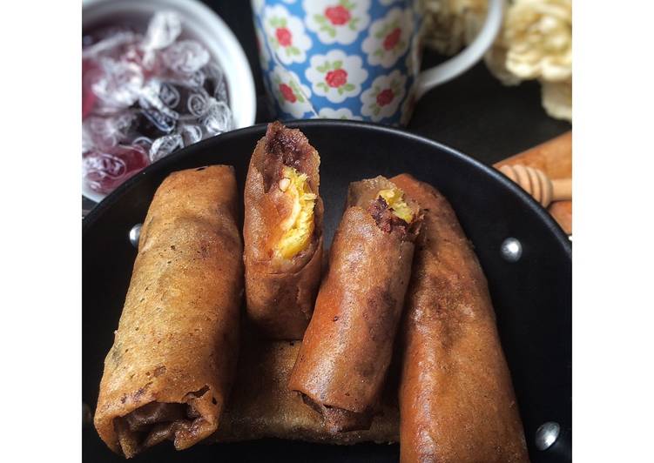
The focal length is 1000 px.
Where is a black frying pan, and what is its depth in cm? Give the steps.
Pixel: (347, 163)
Opposite edges: (82, 264), (569, 281)
Size in the image = sqrt((569 - 82)^2 + (281 - 264)^2) = 487 px
True size ≈ 21.6 cm
Depth = focal length * true size / size in the image = 1000 * 21.6 / 487 = 44.4 cm
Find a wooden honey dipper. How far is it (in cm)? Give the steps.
Pixel: (539, 184)
Opposite edges: (500, 167), (571, 197)
Size in the image = sqrt((571 - 500)^2 + (197 - 167)^2) = 77 px
True size ≈ 3.8 cm
Depth = focal length * true size / size in the image = 1000 * 3.8 / 77 = 49.4 cm
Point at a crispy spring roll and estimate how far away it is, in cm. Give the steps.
Pixel: (176, 319)
Opposite edges: (142, 450), (215, 165)
Size in the image = sqrt((215 - 142)^2 + (450 - 165)^2) = 294 px
True size ≈ 11.4 cm
Depth = focal length * true size / size in the image = 1000 * 11.4 / 294 = 38.8 cm
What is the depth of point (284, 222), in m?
0.38
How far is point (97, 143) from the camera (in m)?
0.54
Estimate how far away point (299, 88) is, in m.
0.52
